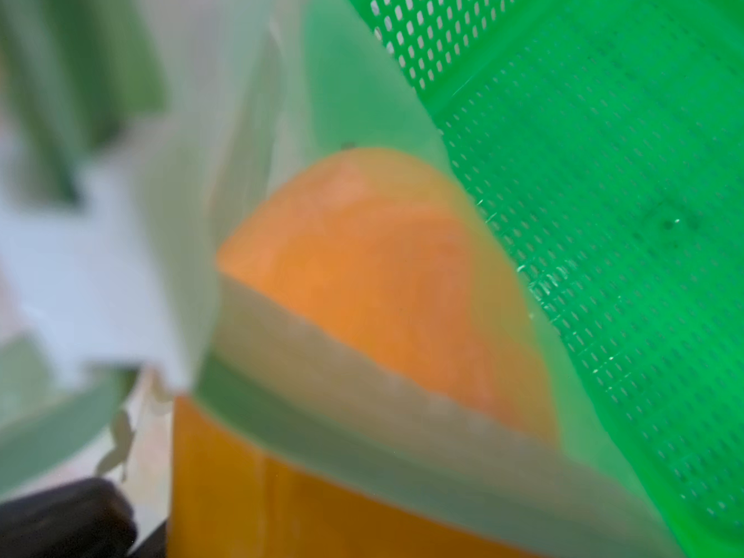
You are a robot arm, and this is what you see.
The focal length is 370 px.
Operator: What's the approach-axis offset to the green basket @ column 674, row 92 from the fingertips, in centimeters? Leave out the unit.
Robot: 17.7
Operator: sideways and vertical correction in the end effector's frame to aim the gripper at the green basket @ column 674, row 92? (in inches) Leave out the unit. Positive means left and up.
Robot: (-6.5, 3.3)
